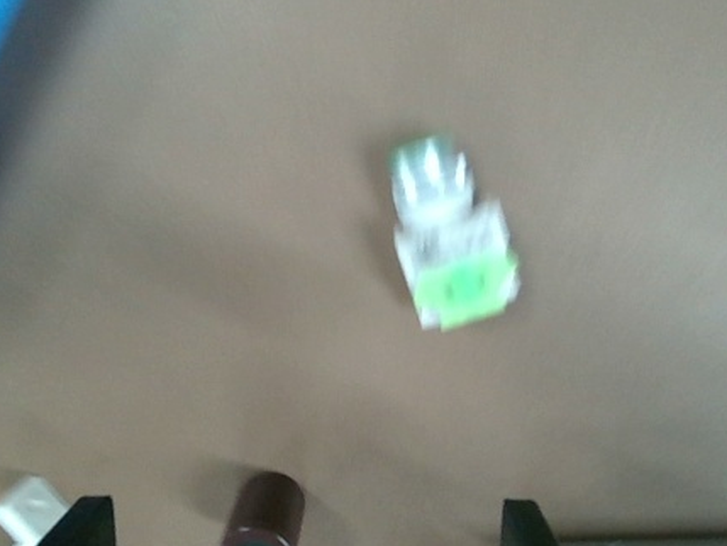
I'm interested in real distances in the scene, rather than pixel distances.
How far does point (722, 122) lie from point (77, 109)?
236 millimetres

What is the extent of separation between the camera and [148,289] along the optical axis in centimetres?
25.8

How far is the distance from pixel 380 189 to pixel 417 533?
5.80 inches

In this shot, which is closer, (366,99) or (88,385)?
(366,99)

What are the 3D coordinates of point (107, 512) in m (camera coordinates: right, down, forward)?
(-0.058, 0.054, 0.145)

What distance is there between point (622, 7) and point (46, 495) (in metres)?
0.297

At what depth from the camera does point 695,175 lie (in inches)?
9.56

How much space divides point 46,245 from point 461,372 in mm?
171

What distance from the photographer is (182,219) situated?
25.1cm

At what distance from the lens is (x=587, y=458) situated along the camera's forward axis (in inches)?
10.60

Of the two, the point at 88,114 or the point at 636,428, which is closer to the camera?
the point at 88,114

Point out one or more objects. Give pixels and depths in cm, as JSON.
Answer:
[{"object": "capacitor", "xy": [260, 529], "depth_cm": 23.9}]

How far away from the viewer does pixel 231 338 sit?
0.261m

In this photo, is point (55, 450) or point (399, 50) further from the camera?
point (55, 450)

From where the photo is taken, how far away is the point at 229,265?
25.5 centimetres

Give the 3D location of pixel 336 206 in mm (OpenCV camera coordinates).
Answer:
(-10, -25, 249)

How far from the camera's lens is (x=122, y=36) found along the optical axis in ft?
0.775

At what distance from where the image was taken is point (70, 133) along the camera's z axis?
244mm
